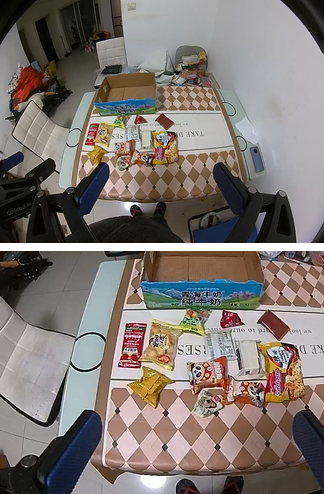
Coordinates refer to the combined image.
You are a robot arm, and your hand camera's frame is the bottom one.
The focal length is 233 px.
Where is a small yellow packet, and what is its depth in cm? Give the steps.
Pixel: (151, 385)
Opposite edges: (140, 397), (159, 372)
Apparent size = √((159 - 140)² + (397 - 372)²) = 31 px
Actual size ≈ 7.1 cm
Distance from the camera = focal length · actual size / apparent size = 233 · 7.1 / 31 = 53.4 cm
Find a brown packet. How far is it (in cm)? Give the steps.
Pixel: (274, 323)
Opposite edges: (261, 315), (285, 334)
Apparent size = √((285 - 261)² + (334 - 315)²) = 31 px
Actual size ≈ 8.4 cm
Distance from the camera = focal length · actual size / apparent size = 233 · 8.4 / 31 = 63.1 cm
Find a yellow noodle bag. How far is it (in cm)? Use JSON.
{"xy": [283, 372], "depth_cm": 53.2}
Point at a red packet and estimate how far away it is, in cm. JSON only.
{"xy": [132, 344], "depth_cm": 56.5}
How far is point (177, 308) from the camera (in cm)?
60.4
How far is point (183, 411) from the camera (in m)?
0.490
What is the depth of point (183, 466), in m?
0.432
